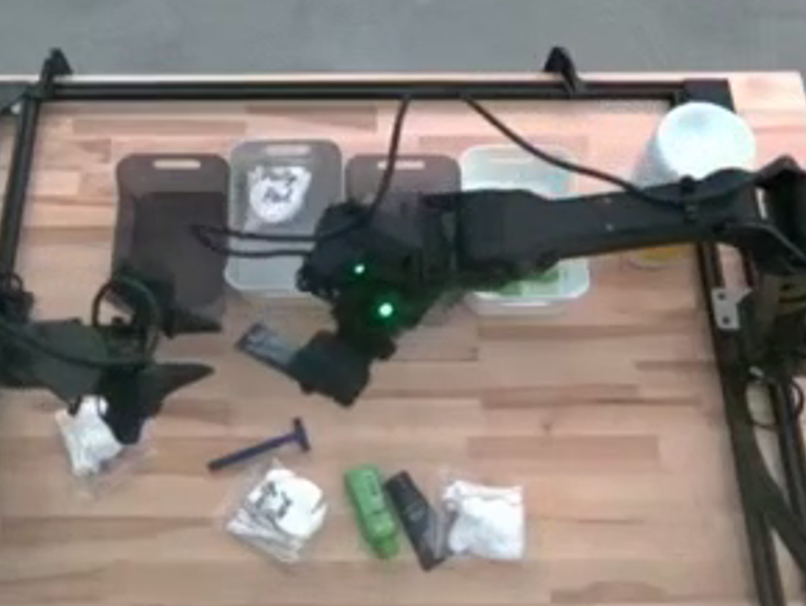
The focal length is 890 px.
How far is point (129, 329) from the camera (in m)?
0.832
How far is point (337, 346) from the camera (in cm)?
75.7
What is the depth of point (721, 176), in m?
0.667
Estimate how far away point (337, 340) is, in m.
0.763
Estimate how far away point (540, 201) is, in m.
0.703
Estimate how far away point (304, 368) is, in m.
0.745
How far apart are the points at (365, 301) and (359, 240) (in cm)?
10.5
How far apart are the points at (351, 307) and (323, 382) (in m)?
0.076
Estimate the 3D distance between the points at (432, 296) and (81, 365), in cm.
29.7
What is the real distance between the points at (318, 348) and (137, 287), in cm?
18.6
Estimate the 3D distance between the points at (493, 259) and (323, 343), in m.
0.161
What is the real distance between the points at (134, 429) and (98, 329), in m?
0.107
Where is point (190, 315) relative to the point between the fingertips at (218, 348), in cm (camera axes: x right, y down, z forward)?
-2.3, -3.7, -2.9
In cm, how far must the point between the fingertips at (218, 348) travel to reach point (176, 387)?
5.6
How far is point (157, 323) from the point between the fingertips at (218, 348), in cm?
8.6
